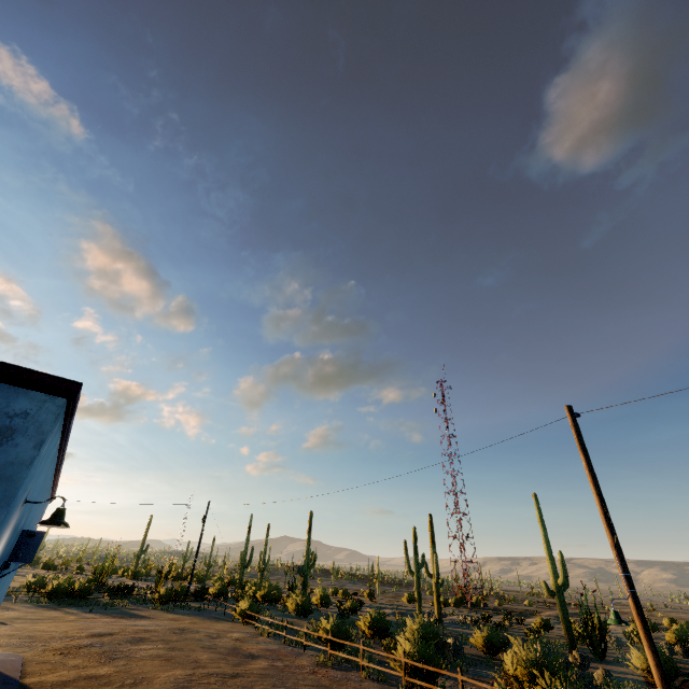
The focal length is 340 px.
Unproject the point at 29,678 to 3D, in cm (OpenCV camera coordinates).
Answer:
(-919, 976, 1005)

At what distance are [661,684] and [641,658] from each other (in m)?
16.6

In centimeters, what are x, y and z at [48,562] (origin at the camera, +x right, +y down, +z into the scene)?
(-5603, 4133, 6531)

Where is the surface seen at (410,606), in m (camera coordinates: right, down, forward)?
(12.30, 48.70, 64.00)

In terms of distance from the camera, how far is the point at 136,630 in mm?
18234

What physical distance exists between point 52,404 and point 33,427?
0.36 metres

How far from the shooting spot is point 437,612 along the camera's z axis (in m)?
34.5

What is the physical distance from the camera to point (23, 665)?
11273 mm

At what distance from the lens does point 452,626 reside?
3469 centimetres

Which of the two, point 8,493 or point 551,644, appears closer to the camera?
point 8,493

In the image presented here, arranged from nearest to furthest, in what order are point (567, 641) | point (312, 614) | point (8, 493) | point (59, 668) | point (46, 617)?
1. point (8, 493)
2. point (59, 668)
3. point (46, 617)
4. point (567, 641)
5. point (312, 614)

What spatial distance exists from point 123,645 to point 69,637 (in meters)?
3.04

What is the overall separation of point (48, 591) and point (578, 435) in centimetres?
3886

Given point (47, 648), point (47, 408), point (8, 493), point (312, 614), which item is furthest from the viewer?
point (312, 614)

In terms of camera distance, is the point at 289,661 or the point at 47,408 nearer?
the point at 47,408

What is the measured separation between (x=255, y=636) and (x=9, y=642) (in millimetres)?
11594

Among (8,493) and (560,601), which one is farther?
(560,601)

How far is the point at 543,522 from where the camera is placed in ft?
92.7

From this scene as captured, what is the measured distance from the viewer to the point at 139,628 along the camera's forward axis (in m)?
18.9

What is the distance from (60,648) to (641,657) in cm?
2683

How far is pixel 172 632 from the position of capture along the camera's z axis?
61.4 feet

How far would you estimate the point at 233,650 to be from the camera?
51.3 ft

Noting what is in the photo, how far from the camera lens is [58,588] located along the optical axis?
28.0 metres
